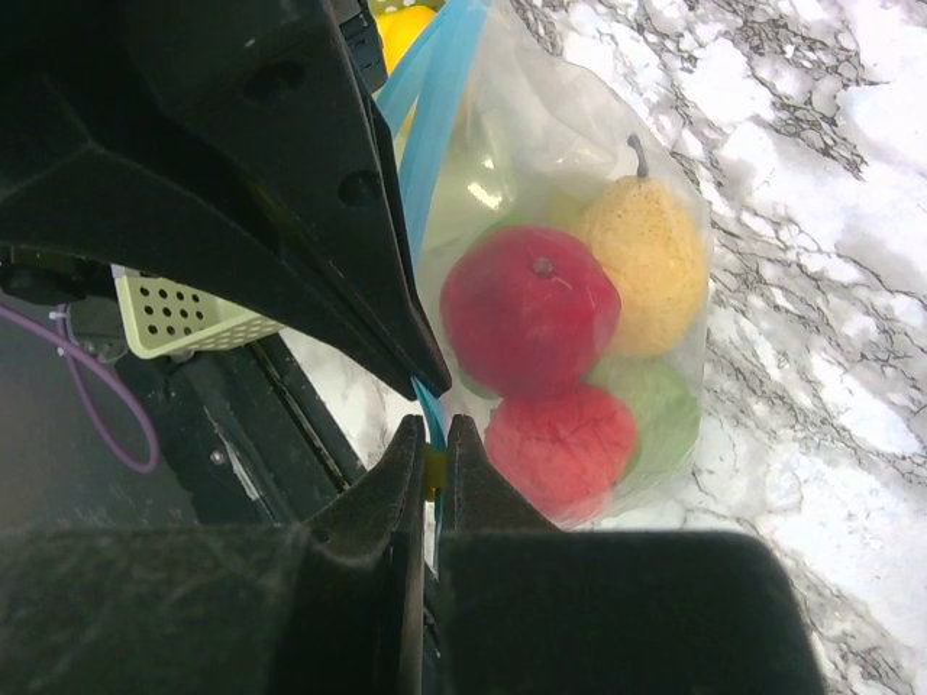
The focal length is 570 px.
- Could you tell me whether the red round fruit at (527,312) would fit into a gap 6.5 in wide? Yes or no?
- yes
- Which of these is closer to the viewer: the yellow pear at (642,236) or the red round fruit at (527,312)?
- the red round fruit
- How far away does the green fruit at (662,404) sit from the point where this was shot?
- 11.2 in
